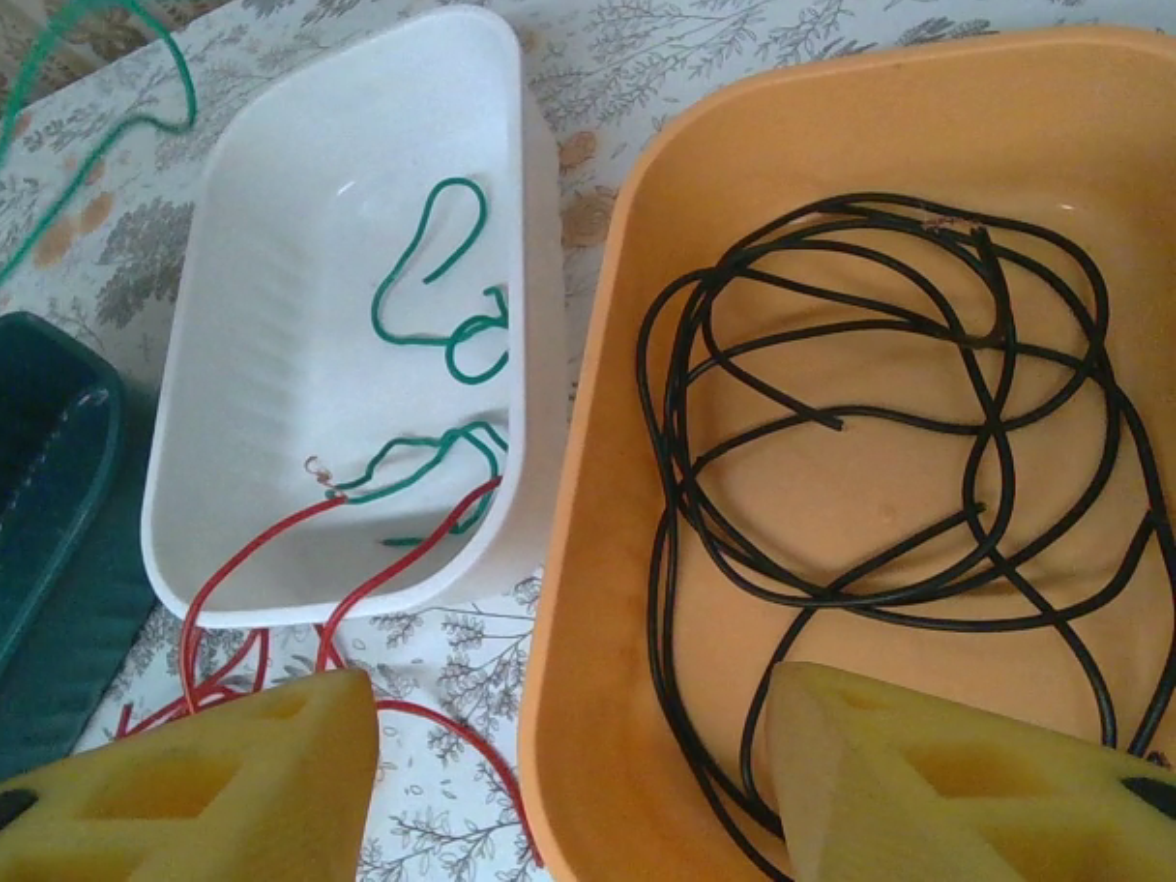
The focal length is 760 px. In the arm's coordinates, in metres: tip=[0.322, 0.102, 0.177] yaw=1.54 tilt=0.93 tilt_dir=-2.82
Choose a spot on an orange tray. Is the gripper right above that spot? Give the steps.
Orange tray: pixel (1049, 126)
Spot straight below the gripper: (792, 724)
Gap right in the picture ≈ 0.100 m
Gap up in the picture ≈ 0.156 m
Picture right, in the arm's axes = (cos(yaw), sin(yaw)) = (cos(1.54), sin(1.54)) = (0.031, 1.000)
Picture up, in the arm's axes = (-sin(yaw), cos(yaw)) = (-1.000, 0.031)
Move = gap right × picture right + gap up × picture up = 0.100 × (0.031, 1.000) + 0.156 × (-1.000, 0.031) = (-0.153, 0.105) m
Goal = tip + move = (0.322, 0.102) + (-0.153, 0.105) = (0.169, 0.207) m
Distance to move = √((-0.153)² + 0.105²) = 0.186 m
Lined up (within 0.02 m)? 0.186 ≥ 0.02, so no
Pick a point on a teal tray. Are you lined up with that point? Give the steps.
Teal tray: pixel (43, 436)
Spot straight below the gripper: (792, 724)
Gap right in the picture ≈ -0.387 m
Gap up in the picture ≈ 0.158 m
Picture right, in the arm's axes = (cos(yaw), sin(yaw)) = (cos(1.54), sin(1.54)) = (0.031, 1.000)
Picture up, in the arm's axes = (-sin(yaw), cos(yaw)) = (-1.000, 0.031)
Move = gap right × picture right + gap up × picture up = -0.387 × (0.031, 1.000) + 0.158 × (-1.000, 0.031) = (-0.170, -0.382) m
Goal = tip + move = (0.322, 0.102) + (-0.170, -0.382) = (0.152, -0.280) m
Distance to move = √((-0.170)² + (-0.382)²) = 0.418 m
Lined up (within 0.02 m)? 0.418 ≥ 0.02, so no
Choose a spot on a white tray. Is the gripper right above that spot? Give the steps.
White tray: pixel (322, 171)
Spot straight below the gripper: (792, 724)
Gap right in the picture ≈ -0.192 m
Gap up in the picture ≈ 0.262 m
Picture right, in the arm's axes = (cos(yaw), sin(yaw)) = (cos(1.54), sin(1.54)) = (0.031, 1.000)
Picture up, in the arm's axes = (-sin(yaw), cos(yaw)) = (-1.000, 0.031)
Move = gap right × picture right + gap up × picture up = -0.192 × (0.031, 1.000) + 0.262 × (-1.000, 0.031) = (-0.268, -0.184) m
Goal = tip + move = (0.322, 0.102) + (-0.268, -0.184) = (0.054, -0.082) m
Distance to move = √((-0.268)² + (-0.184)²) = 0.325 m
Lined up (within 0.02 m)? 0.325 ≥ 0.02, so no
